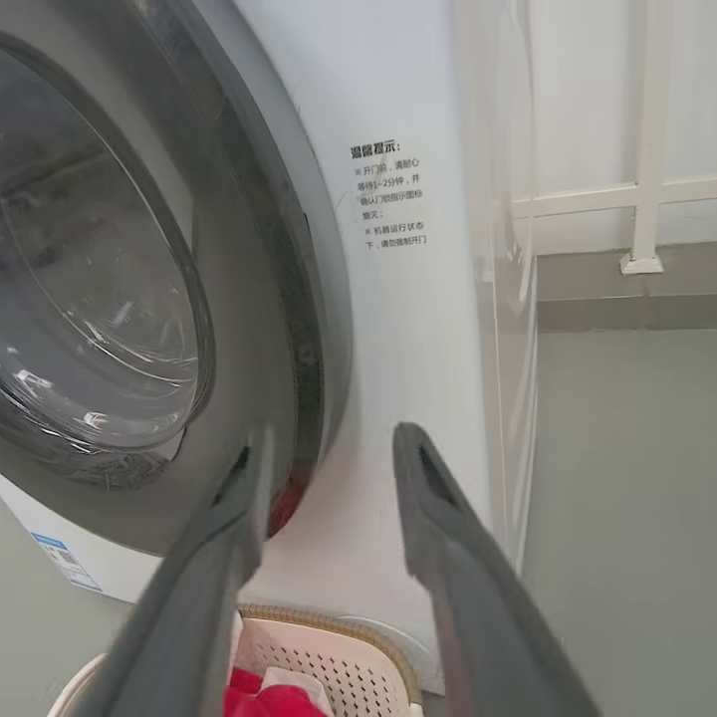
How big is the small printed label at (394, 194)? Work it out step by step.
Actual size ≈ 3.7 cm
Edges: (353, 196), (430, 193)
Size in pixels = sqrt((430 - 353)^2 + (196 - 193)^2) = 77 px
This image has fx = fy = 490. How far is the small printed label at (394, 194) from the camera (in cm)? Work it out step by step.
Depth = focal length * actual size / size in pixels = 490 * 3.7 / 77 = 23.5 cm
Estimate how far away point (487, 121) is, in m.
0.24
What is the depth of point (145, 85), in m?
0.20
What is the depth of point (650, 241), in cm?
102.8
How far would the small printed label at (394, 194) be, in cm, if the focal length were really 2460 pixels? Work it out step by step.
Depth = focal length * actual size / size in pixels = 2460 * 3.7 / 77 = 118.2 cm
